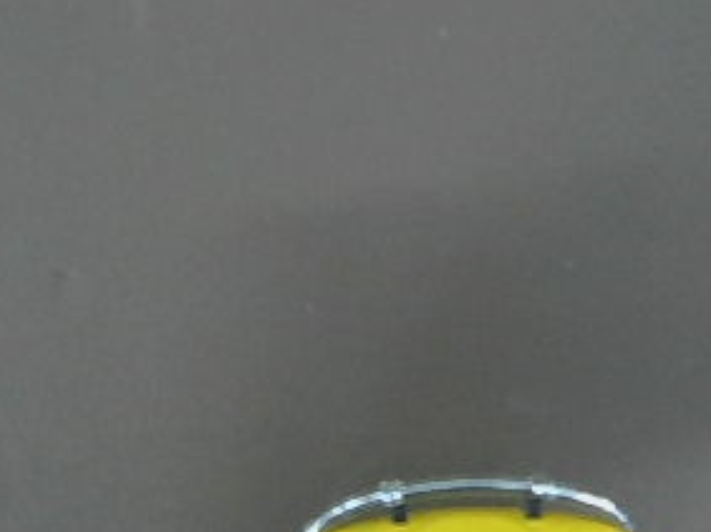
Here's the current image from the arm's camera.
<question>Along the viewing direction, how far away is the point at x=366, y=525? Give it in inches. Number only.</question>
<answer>5.8</answer>
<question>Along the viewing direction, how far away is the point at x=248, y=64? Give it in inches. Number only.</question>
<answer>7.2</answer>
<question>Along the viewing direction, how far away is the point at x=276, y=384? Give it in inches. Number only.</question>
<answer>6.9</answer>
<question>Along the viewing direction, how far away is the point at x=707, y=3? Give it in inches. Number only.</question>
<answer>7.4</answer>
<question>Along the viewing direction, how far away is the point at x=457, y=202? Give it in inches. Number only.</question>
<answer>7.1</answer>
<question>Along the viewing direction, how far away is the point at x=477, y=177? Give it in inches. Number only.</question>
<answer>7.2</answer>
